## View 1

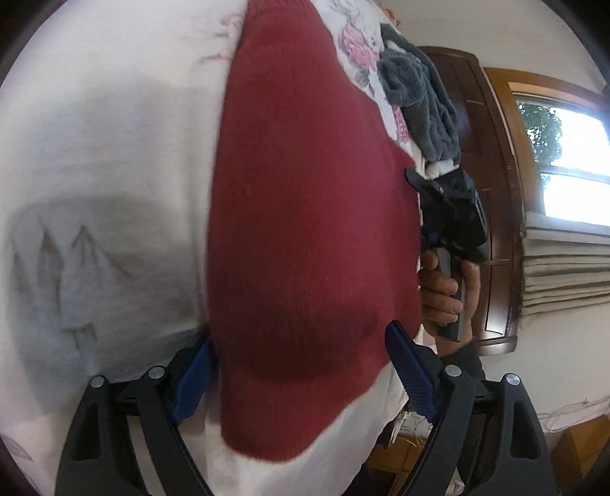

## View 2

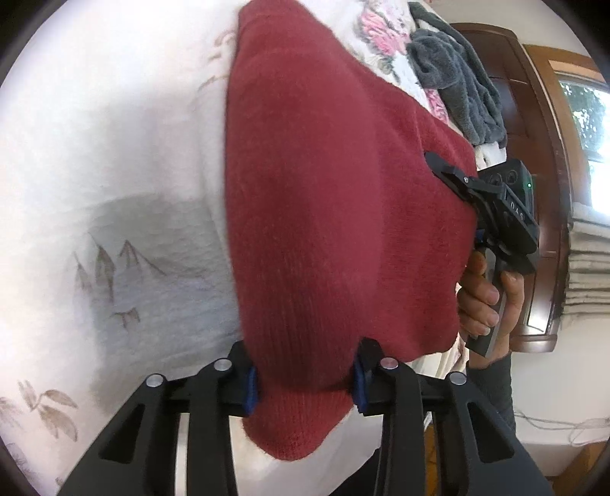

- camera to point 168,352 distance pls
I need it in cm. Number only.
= 10.2
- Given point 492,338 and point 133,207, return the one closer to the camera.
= point 133,207
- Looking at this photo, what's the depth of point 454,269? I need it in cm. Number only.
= 15.5
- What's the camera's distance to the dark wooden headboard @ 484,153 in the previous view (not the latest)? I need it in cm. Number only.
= 83.5
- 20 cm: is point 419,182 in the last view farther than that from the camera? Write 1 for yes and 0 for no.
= 0
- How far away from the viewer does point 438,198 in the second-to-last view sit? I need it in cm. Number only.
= 18.3
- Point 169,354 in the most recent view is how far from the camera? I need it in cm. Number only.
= 10.2
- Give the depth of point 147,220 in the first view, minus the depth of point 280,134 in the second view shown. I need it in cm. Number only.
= -3.2
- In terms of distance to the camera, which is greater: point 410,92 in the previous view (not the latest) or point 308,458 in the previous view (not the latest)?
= point 410,92 in the previous view (not the latest)
